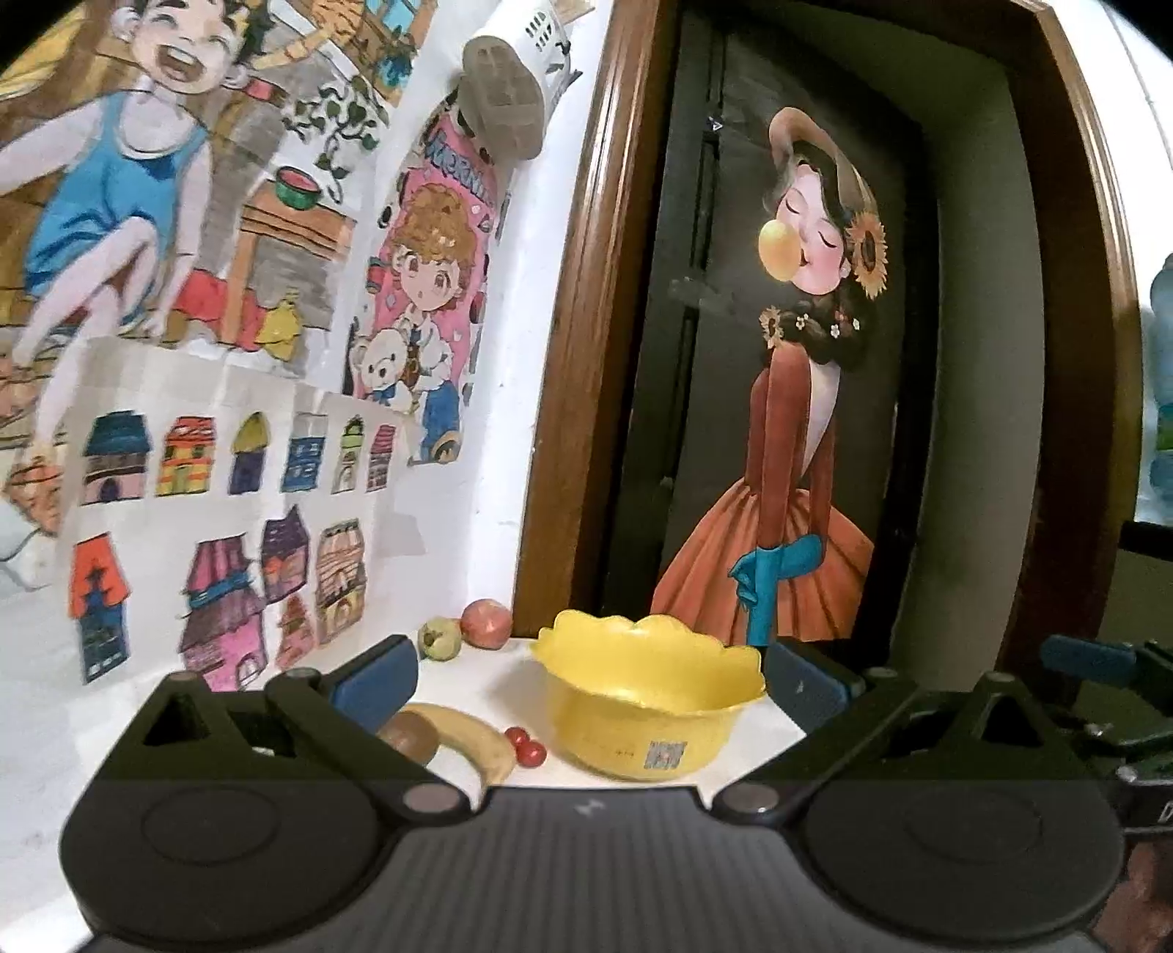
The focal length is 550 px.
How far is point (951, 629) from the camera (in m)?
1.198
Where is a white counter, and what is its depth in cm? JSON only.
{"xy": [506, 682], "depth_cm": 59.4}
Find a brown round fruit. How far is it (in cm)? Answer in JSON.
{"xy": [407, 734], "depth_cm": 38.3}
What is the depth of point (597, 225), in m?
0.678
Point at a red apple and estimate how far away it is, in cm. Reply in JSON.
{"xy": [486, 624], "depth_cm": 66.7}
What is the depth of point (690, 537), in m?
1.003
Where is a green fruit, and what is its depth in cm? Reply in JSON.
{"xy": [440, 640], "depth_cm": 60.5}
